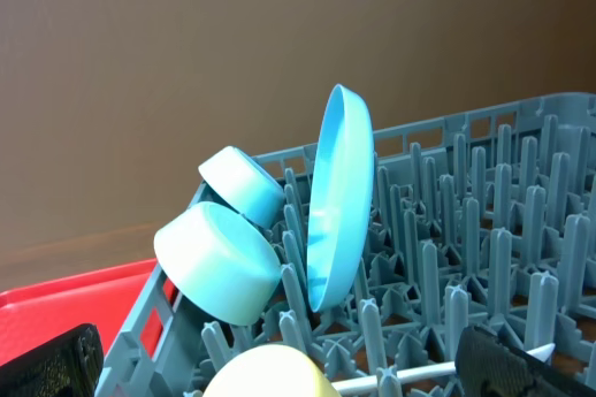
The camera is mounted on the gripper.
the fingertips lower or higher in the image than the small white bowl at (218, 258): lower
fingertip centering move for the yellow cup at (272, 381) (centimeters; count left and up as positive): (+0.3, -6.4)
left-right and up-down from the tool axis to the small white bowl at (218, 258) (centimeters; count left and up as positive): (+4.8, -8.3)
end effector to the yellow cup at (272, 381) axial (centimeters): 4.3
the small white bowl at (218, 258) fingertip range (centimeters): 19.5
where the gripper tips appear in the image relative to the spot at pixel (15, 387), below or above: above
